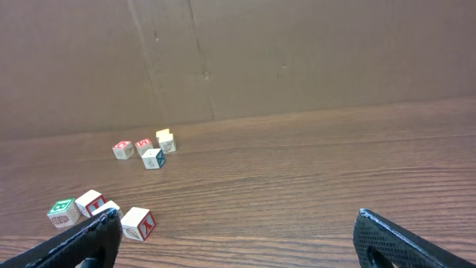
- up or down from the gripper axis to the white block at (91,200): Down
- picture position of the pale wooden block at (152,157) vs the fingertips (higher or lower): Higher
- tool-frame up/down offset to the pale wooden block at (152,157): Down 166 millimetres
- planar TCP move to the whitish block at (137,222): Left 130 millimetres, down 167 millimetres
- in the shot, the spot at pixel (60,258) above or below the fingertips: Below
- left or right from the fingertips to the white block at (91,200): Left
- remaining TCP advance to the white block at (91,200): 222 millimetres
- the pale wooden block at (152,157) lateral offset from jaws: Left 163 millimetres
